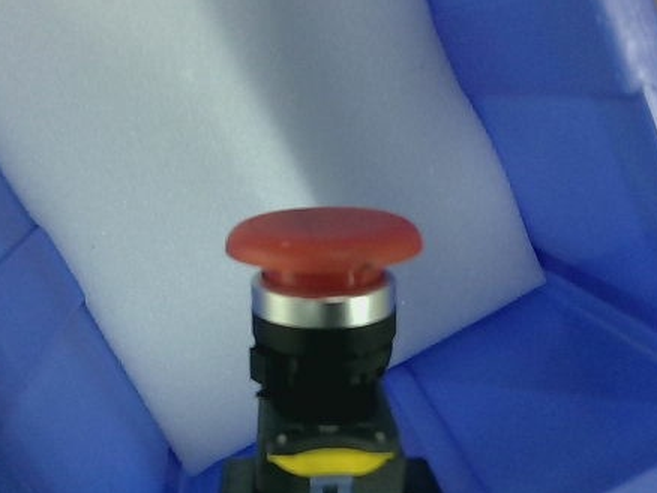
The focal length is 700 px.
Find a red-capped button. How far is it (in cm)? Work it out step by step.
Pixel: (327, 249)
Endpoints: (228, 251), (419, 251)
Span in pixels = 419 - 228 = 191 px
True span ~ 4.0 cm
Depth = focal length * true span / span in pixels = 700 * 4.0 / 191 = 14.7 cm
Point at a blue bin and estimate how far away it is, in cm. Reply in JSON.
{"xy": [591, 399], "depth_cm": 23.0}
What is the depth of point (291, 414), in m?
0.140
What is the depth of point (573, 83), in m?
0.198
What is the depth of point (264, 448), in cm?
13.6
